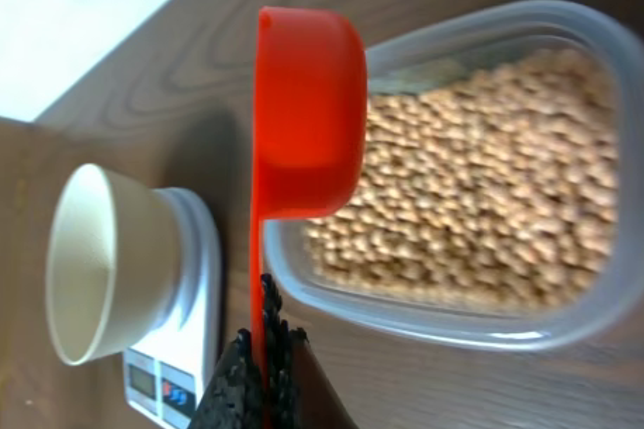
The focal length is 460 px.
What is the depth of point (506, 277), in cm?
16.7
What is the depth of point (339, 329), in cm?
28.9
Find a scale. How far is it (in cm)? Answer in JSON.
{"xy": [169, 360], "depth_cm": 40.9}
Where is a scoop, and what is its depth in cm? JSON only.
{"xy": [310, 127], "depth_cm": 9.9}
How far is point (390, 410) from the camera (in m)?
0.255
